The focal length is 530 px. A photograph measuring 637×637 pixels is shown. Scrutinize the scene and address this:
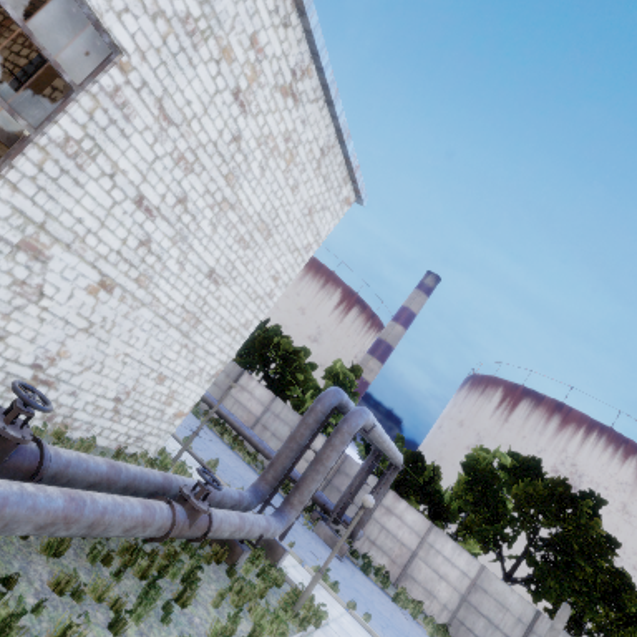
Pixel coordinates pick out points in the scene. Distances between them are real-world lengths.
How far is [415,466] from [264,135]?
26.8 m

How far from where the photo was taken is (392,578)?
100 feet

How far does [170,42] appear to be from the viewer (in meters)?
9.23

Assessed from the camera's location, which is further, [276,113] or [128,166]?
[276,113]

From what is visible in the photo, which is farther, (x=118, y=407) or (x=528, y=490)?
(x=528, y=490)

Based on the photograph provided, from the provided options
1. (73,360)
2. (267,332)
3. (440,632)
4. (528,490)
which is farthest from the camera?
(267,332)

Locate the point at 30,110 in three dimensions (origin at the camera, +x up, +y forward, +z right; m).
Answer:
(4.27, 9.97, -5.92)

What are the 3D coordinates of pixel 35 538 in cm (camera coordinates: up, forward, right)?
(-335, 853, -444)

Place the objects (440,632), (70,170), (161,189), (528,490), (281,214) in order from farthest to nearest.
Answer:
(528,490), (440,632), (281,214), (161,189), (70,170)

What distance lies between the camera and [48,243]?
9650mm

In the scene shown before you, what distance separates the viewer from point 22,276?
9.60 metres

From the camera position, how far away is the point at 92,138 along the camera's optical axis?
358 inches

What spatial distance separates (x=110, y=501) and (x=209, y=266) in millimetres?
7217

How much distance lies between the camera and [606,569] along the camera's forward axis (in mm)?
30375

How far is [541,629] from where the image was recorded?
28411mm

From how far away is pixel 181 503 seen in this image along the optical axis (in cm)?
1046

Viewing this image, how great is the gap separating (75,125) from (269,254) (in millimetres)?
8032

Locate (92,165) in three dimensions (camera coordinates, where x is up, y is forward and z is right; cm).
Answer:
(291, 942, -430)

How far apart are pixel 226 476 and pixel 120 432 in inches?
357

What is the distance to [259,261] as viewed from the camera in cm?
1588

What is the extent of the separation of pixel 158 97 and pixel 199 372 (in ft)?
29.8

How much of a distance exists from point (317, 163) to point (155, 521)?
10.5 meters

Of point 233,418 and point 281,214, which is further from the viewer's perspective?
point 233,418
